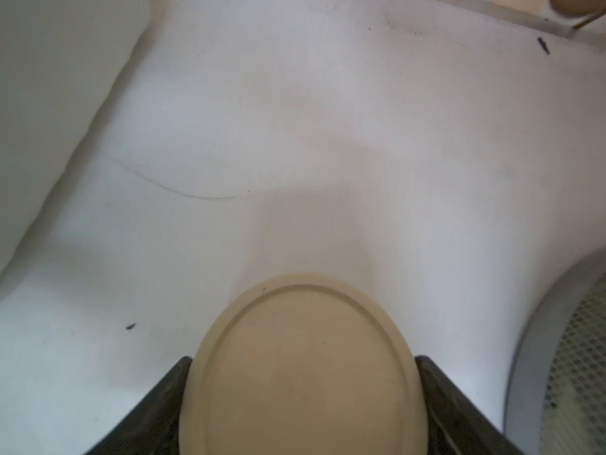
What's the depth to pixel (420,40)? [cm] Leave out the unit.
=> 15.6
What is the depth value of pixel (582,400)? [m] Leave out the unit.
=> 0.103
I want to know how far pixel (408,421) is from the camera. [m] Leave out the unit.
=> 0.075
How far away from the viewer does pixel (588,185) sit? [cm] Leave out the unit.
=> 15.3
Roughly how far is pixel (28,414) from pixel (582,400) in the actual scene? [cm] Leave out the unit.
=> 22.6
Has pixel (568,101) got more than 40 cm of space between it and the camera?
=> No.
